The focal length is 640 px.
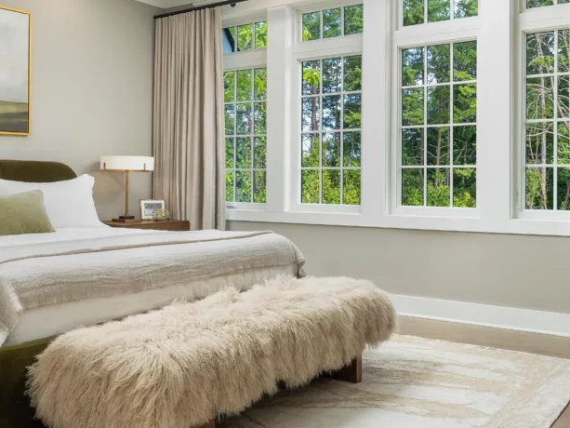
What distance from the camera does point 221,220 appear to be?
531 centimetres

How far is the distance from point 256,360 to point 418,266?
8.17 ft

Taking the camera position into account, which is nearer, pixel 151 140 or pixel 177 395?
pixel 177 395

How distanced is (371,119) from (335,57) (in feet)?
2.20

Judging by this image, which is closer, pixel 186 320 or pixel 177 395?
pixel 177 395

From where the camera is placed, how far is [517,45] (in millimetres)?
4144

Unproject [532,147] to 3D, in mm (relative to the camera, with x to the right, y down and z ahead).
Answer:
(1622, -437, 4161)

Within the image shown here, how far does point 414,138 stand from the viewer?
4.62 m

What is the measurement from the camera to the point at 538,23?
4.07m

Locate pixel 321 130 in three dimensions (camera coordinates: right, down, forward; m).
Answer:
(0.29, -0.67, 5.06)

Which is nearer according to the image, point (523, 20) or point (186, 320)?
point (186, 320)

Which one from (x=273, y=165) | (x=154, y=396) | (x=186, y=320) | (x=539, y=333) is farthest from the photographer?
(x=273, y=165)

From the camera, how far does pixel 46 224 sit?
147 inches

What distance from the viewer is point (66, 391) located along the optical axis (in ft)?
6.74

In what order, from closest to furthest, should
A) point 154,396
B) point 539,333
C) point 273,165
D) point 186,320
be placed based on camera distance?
1. point 154,396
2. point 186,320
3. point 539,333
4. point 273,165

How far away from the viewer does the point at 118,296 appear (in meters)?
2.55

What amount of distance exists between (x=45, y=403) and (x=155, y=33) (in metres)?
4.20

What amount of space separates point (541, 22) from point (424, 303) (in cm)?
203

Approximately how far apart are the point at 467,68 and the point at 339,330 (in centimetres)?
247

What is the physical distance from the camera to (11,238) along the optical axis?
3380 millimetres

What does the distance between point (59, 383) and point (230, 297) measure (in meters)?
0.84

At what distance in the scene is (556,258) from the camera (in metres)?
3.98

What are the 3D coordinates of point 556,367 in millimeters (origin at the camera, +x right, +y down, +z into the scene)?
(1366, 771, 3252)
